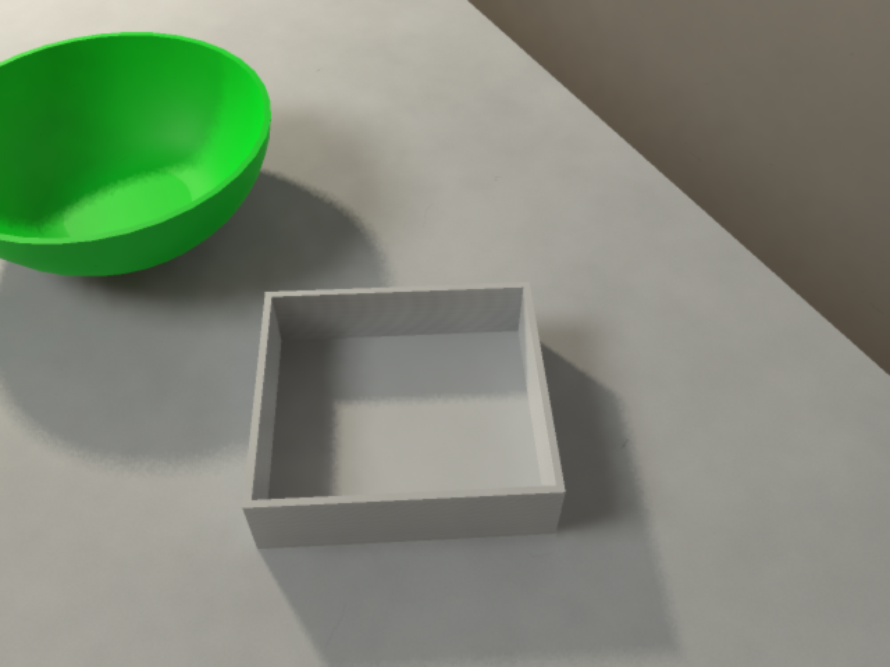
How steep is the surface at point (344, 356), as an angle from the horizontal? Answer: ~0°.
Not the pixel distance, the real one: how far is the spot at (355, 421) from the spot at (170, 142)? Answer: ~18.9 cm.
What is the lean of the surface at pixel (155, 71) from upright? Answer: ~23°.
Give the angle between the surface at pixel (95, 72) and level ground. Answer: ~67°.
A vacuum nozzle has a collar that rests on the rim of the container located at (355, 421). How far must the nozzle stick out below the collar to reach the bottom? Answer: ~2.6 cm.
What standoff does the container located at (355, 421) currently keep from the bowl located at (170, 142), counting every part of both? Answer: ~4.0 cm.
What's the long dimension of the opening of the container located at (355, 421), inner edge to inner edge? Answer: ~9.7 cm.
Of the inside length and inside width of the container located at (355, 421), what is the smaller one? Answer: ~8.7 cm.
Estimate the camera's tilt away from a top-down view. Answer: ~40°.
